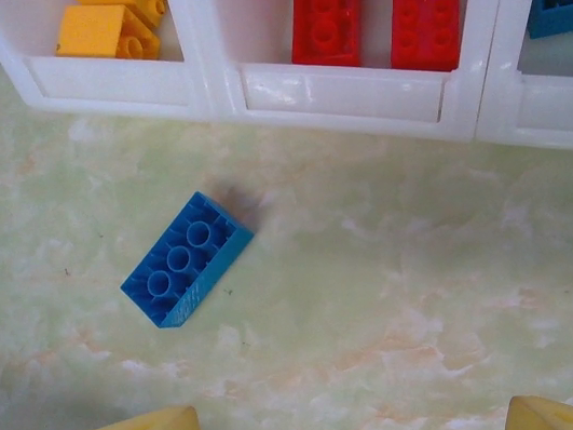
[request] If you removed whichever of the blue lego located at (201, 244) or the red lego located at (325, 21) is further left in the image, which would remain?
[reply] The red lego.
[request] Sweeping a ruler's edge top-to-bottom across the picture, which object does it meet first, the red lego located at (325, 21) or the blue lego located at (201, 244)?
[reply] The red lego.
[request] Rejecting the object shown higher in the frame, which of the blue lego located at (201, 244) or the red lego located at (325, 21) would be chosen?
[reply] The blue lego.
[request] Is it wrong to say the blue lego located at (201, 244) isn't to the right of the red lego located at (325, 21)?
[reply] No.
